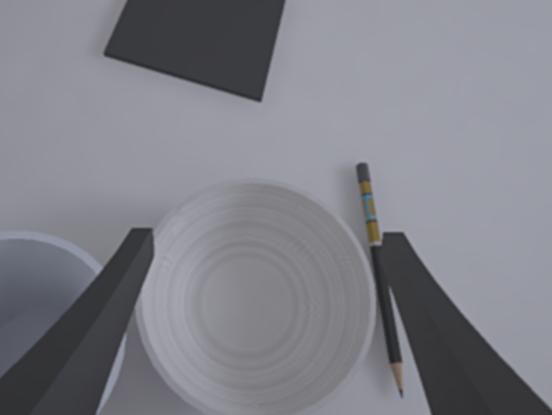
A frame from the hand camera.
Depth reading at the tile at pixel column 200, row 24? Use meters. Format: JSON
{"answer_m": 0.328}
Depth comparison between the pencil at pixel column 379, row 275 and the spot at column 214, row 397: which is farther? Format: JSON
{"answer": "pencil at pixel column 379, row 275"}
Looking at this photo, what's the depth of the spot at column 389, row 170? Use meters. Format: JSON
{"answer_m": 0.326}
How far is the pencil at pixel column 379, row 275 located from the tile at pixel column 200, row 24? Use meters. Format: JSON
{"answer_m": 0.202}
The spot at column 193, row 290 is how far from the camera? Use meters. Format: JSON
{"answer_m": 0.263}
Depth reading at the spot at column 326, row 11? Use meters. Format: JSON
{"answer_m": 0.366}
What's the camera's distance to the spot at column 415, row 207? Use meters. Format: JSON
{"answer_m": 0.320}
